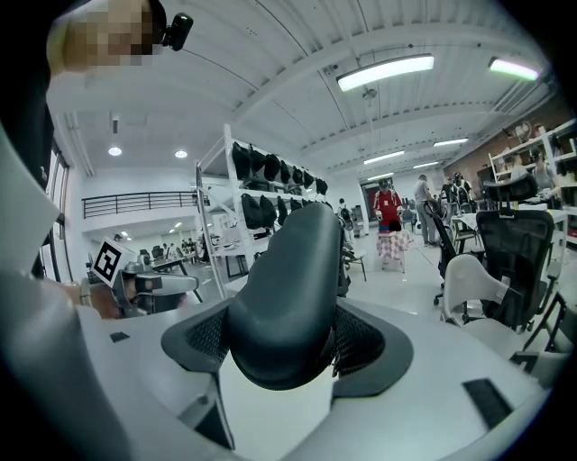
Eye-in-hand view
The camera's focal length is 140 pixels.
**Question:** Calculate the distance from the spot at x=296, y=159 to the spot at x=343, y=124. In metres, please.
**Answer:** Approx. 1.47 meters.

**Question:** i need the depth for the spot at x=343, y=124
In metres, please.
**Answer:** Approx. 2.27 meters.

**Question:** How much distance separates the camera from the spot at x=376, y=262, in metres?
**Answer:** Approx. 2.49 meters.

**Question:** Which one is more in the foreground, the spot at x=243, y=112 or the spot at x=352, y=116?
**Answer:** The spot at x=243, y=112.

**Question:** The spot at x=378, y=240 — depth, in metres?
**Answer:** Approx. 2.06 meters.

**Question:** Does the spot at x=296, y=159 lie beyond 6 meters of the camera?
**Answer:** No.

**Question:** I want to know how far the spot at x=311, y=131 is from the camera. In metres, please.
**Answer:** Approx. 2.40 meters.

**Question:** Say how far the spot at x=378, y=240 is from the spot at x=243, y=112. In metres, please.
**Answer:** Approx. 2.85 meters.

